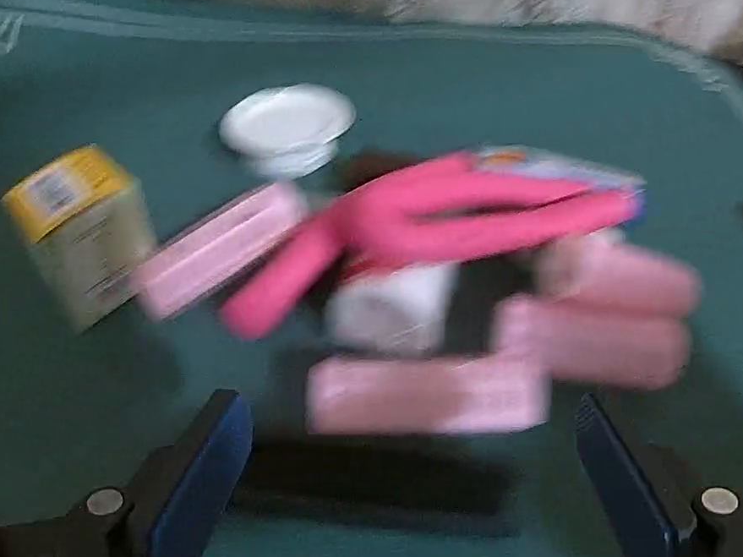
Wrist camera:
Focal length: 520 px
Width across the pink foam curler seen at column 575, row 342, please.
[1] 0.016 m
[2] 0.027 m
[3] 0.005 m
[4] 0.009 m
[2]
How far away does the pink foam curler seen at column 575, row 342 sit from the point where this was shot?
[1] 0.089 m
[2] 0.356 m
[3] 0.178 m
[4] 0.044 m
[3]
